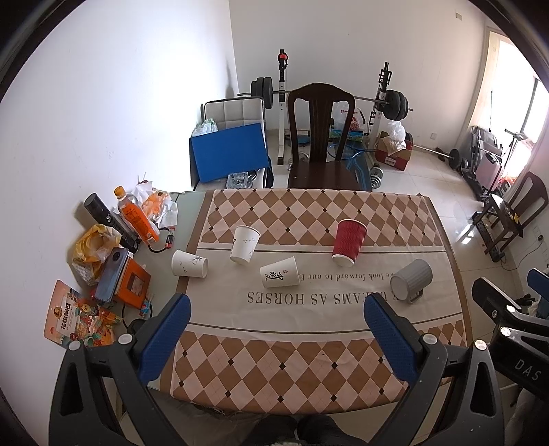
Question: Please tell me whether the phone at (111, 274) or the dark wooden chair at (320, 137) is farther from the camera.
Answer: dark wooden chair

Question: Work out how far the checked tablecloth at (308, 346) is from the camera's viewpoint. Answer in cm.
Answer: 44.4

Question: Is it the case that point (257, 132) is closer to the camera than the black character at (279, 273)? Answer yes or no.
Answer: No.

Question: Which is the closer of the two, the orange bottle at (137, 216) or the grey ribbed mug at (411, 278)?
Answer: grey ribbed mug

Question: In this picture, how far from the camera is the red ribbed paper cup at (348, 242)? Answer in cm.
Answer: 53.4

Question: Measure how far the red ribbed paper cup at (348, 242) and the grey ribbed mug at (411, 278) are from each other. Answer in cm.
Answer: 19.6

